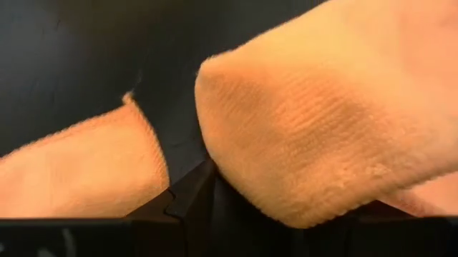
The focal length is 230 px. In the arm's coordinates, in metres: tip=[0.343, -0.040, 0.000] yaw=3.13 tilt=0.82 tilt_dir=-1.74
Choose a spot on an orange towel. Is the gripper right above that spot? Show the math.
Orange towel: at (347, 110)
Where the gripper would land: (252, 171)
Offset right in the image ≈ 0.016 m
Offset up in the image ≈ 0.004 m
Image right, in the arm's axes = (cos(yaw), sin(yaw)) = (cos(3.13), sin(3.13)) = (-1.000, 0.012)
Image up, in the arm's axes = (-sin(yaw), cos(yaw)) = (-0.012, -1.000)
Move = offset right × image right + offset up × image up = 0.016 × (-1.000, 0.012) + 0.004 × (-0.012, -1.000) = (-0.016, -0.004) m
Goal = tip + move = (0.343, -0.040) + (-0.016, -0.004) = (0.327, -0.044) m
Length of the move = √((-0.016)² + (-0.004)²) = 0.016 m
Lined up (within 0.02 m)? 0.016 < 0.02, so yes
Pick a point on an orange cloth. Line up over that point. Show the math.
Orange cloth: at (86, 173)
Where the gripper would land: (252, 171)
Offset right in the image ≈ -0.076 m
Offset up in the image ≈ -0.002 m
Image right, in the arm's axes = (cos(yaw), sin(yaw)) = (cos(3.13), sin(3.13)) = (-1.000, 0.012)
Image up, in the arm's axes = (-sin(yaw), cos(yaw)) = (-0.012, -1.000)
Move = offset right × image right + offset up × image up = -0.076 × (-1.000, 0.012) + (-0.002) × (-0.012, -1.000) = (0.076, 0.001) m
Goal = tip + move = (0.343, -0.040) + (0.076, 0.001) = (0.419, -0.039) m
Length of the move = √(0.076² + 0.001²) = 0.076 m
Lined up to begin with (within 0.02 m)? 0.076 ≥ 0.02, so no
